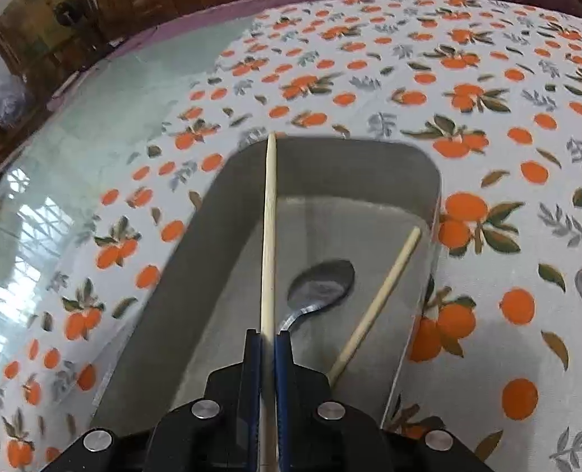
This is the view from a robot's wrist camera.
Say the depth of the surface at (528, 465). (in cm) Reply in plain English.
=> Looking through the camera, the surface at (528, 465) is about 10.6 cm away.
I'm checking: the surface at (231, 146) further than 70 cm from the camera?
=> no
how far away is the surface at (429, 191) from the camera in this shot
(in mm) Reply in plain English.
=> From the lens, the surface at (429, 191) is about 168 mm away.
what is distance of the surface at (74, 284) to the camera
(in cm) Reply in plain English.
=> From where the picture was taken, the surface at (74, 284) is about 26.6 cm away.
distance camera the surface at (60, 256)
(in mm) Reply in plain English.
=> In this image, the depth of the surface at (60, 256) is roughly 306 mm.
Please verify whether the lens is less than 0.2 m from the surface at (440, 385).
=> yes
